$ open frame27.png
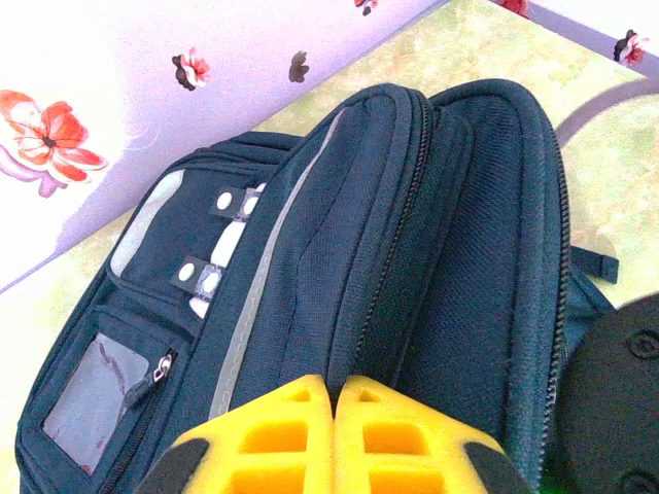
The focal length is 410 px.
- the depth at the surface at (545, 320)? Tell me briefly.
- The surface at (545, 320) is at a depth of 8.9 centimetres.
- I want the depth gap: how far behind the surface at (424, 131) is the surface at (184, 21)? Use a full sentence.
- From the viewpoint, the surface at (184, 21) is farther than the surface at (424, 131) by approximately 27.5 centimetres.
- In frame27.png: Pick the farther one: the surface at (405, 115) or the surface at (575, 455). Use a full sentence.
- In terms of distance to the camera, between the surface at (405, 115) and the surface at (575, 455) the larger belongs to the surface at (405, 115).
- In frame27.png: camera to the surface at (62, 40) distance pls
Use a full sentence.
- The camera sees the surface at (62, 40) at a depth of 33.8 centimetres.
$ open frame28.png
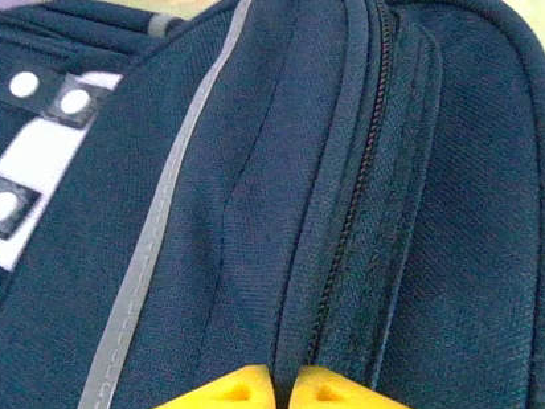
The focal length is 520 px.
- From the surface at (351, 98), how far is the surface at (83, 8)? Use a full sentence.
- The Euclidean distance from the surface at (351, 98) to the surface at (83, 8) measures 27.9 centimetres.
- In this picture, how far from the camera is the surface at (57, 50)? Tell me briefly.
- The scene depth at the surface at (57, 50) is 30.2 centimetres.
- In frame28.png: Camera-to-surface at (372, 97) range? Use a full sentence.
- The distance between the lens and the surface at (372, 97) is 11.2 centimetres.
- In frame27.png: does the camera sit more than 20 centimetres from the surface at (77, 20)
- yep
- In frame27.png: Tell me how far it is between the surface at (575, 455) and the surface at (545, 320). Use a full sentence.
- Taking depth into account, the surface at (575, 455) and the surface at (545, 320) are 2.8 centimetres apart.
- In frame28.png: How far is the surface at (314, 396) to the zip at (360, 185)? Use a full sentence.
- The direct distance between the surface at (314, 396) and the zip at (360, 185) works out to 4.4 centimetres.
